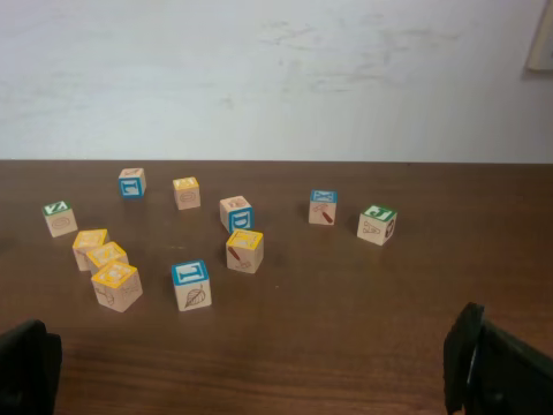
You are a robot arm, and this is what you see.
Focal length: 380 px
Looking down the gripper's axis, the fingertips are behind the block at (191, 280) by 0.197 m.
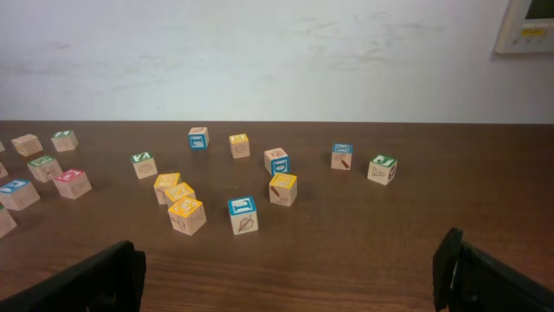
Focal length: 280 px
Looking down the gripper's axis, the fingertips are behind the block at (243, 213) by 0.196 m.
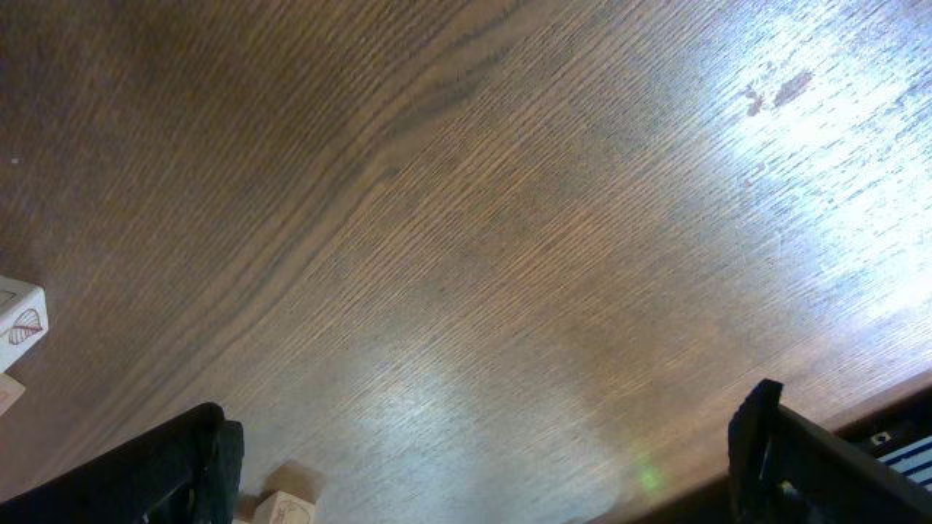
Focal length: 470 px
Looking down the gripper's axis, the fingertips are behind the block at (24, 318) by 0.111 m.
